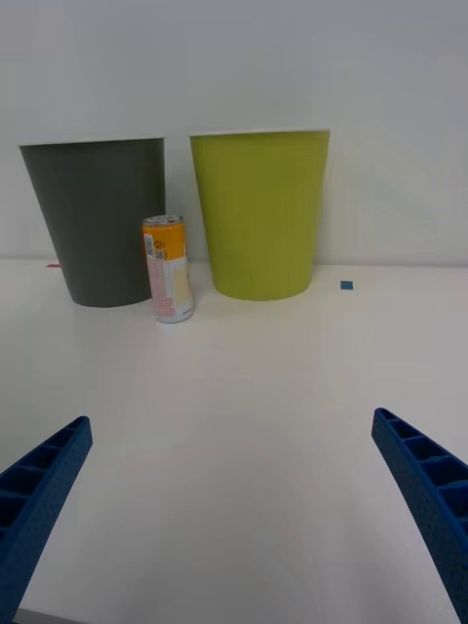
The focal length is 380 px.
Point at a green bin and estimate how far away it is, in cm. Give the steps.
Location: (259, 215)
Endpoints: (259, 132), (267, 301)
Apparent size = √((267 - 259)² + (301 - 132)²) = 169 px
Physical size ≈ 23.1 cm
Distance = focal length × physical size / apparent size = 380 × 23.1 / 169 = 51.9 cm
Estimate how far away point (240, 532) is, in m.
0.238
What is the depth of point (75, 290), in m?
0.575
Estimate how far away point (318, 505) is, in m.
0.253
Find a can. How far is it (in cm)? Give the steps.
Location: (169, 270)
Endpoints: (161, 216), (174, 323)
Apparent size = √((174 - 161)² + (323 - 216)²) = 108 px
Physical size ≈ 13.9 cm
Distance = focal length × physical size / apparent size = 380 × 13.9 / 108 = 48.9 cm
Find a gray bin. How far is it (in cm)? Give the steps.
Location: (100, 222)
Endpoints: (91, 142), (100, 307)
Apparent size = √((100 - 91)² + (307 - 142)²) = 165 px
Physical size ≈ 23.0 cm
Distance = focal length × physical size / apparent size = 380 × 23.0 / 165 = 53.0 cm
